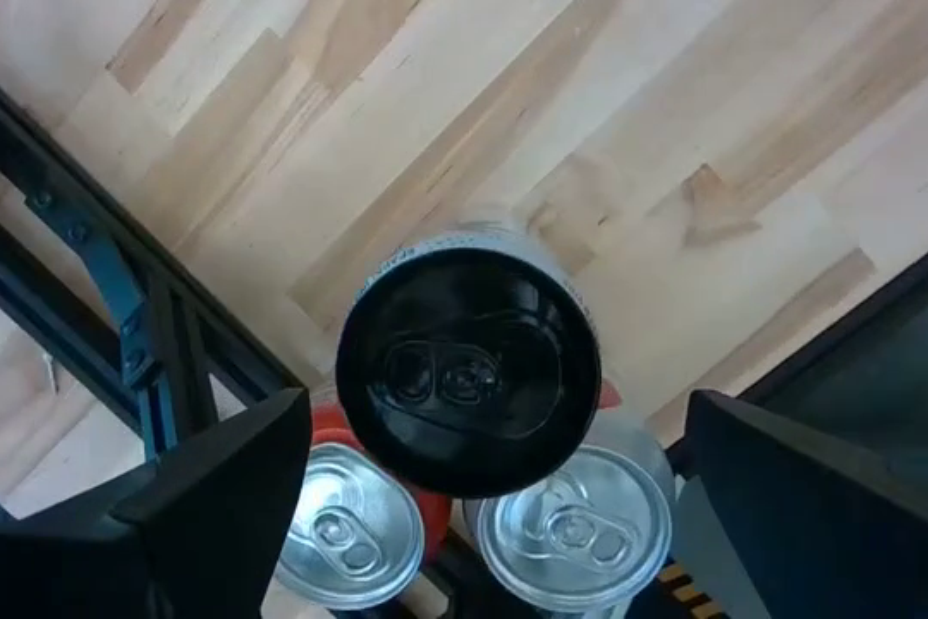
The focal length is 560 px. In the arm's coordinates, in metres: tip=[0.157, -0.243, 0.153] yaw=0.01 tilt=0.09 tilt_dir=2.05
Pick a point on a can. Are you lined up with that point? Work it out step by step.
Can: pixel (468, 355)
Going straight down, the gripper lands at: (501, 398)
Offset right in the picture ~ -0.007 m
Offset up in the picture ~ 0.009 m
Picture right, in the arm's axes = (cos(yaw), sin(yaw)) = (cos(0.01), sin(0.01)) = (1.000, 0.010)
Picture up, in the arm's axes = (-sin(yaw), cos(yaw)) = (-0.010, 1.000)
Move = offset right * picture right + offset up * picture up = -0.007 * (1.000, 0.010) + 0.009 * (-0.010, 1.000) = (-0.007, 0.009) m
Goal = tip + move = (0.157, -0.243) + (-0.007, 0.009) = (0.150, -0.234) m
Distance to move = sqrt((-0.007)**2 + 0.009**2) = 0.011 m
Lined up (within 0.02 m)? 0.011 < 0.02, so yes
